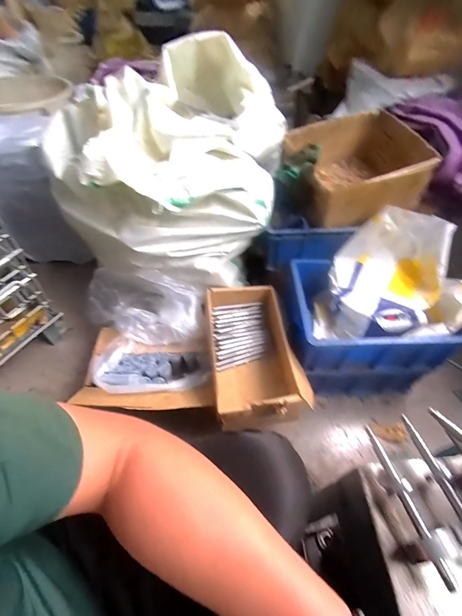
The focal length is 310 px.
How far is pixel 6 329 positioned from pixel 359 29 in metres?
1.657

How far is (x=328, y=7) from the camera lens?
118.6cm

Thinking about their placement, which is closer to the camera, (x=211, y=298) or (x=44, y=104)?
(x=211, y=298)

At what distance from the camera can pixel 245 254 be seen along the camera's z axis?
970 millimetres

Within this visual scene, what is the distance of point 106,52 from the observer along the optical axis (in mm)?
1679

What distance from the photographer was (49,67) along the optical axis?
1691 millimetres

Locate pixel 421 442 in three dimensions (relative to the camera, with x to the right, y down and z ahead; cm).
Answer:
(24.2, 17.1, 39.4)

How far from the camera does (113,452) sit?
0.284 m

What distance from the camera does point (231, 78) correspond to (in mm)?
886

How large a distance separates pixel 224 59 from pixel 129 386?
884 millimetres

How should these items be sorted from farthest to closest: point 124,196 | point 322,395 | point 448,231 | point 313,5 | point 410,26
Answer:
point 313,5
point 410,26
point 322,395
point 448,231
point 124,196

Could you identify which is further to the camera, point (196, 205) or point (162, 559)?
point (196, 205)

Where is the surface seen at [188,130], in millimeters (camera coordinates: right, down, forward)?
(-90, -382, 668)

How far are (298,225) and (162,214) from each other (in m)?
0.349

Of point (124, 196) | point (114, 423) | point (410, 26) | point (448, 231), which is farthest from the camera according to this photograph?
point (410, 26)

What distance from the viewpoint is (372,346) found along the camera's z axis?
71.7 centimetres

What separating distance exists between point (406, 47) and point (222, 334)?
1.125 meters

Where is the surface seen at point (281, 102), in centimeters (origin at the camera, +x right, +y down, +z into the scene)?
(19.6, -79.0, 119.2)

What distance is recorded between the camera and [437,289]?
783mm

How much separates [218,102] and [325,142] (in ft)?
1.156

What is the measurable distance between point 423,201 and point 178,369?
0.889 meters

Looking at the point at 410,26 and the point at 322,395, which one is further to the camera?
the point at 410,26

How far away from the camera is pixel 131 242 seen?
77.9cm
